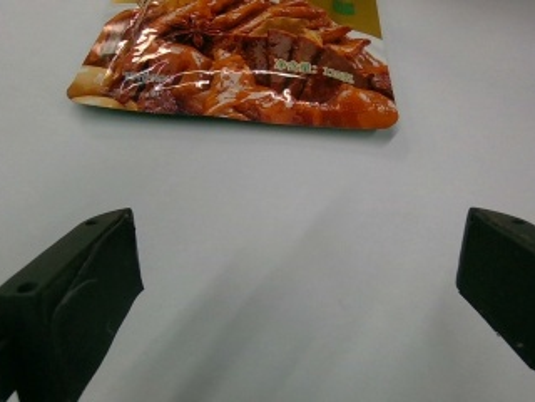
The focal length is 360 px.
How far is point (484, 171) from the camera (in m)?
0.177
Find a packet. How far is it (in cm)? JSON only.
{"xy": [253, 61], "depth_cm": 19.1}
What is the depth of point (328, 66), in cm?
19.4
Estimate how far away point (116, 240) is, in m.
0.082
